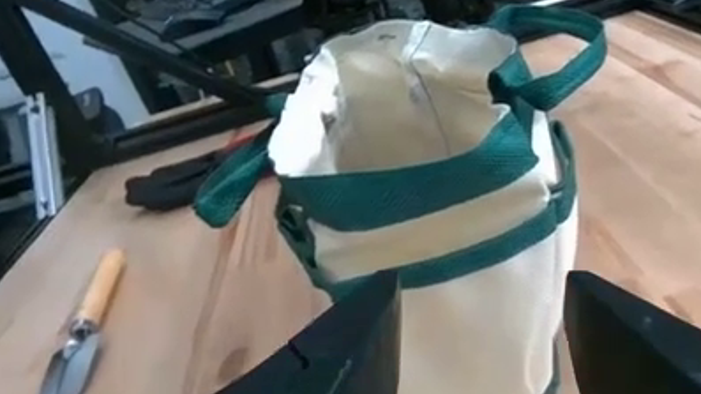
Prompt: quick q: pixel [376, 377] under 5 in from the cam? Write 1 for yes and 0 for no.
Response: 1

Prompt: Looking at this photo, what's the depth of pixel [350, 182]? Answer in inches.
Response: 7.3 in

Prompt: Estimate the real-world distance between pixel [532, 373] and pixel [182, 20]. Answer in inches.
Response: 41.6 in

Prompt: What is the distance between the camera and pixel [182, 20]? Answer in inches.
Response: 44.4 in

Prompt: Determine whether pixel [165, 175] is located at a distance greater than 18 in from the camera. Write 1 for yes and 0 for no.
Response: 1

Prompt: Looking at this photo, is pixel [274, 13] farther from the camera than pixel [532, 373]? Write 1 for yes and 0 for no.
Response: 1

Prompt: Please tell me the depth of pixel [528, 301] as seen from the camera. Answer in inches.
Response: 8.3 in

